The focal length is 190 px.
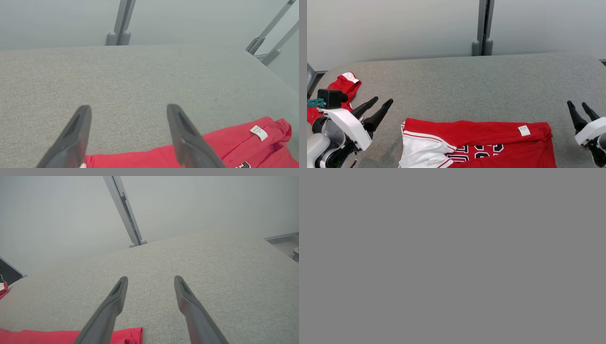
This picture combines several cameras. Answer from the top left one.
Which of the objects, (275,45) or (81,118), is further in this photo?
(275,45)

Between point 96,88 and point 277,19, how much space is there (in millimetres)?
1326

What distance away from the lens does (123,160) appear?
0.260 meters

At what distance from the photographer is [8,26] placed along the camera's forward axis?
22.35 inches

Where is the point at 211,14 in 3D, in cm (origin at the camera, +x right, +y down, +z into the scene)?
(30.3, -33.9, 98.1)

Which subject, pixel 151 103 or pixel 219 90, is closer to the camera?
pixel 151 103

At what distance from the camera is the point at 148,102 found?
0.373 m

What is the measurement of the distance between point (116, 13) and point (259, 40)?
3.491ft

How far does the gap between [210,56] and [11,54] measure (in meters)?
0.525

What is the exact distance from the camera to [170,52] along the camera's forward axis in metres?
0.556

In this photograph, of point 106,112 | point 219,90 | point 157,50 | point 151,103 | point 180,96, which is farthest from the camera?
point 157,50

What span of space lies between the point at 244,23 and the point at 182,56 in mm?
800

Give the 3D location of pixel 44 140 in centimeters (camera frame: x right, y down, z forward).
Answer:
(-15.1, 8.1, 25.8)

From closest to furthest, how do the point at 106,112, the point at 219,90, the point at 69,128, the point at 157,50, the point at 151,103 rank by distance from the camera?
the point at 69,128 → the point at 106,112 → the point at 151,103 → the point at 219,90 → the point at 157,50

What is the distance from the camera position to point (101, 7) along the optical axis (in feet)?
2.226

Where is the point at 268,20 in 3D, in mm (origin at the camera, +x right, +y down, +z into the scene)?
(735, -394, 1251)

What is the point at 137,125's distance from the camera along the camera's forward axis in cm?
32.5

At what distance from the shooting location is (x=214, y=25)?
105.4 centimetres

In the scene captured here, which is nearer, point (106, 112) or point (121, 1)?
point (106, 112)

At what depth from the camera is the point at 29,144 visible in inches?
9.72

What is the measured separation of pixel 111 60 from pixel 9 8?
0.379 meters

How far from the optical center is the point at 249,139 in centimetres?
37.9

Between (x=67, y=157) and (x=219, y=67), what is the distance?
556 millimetres
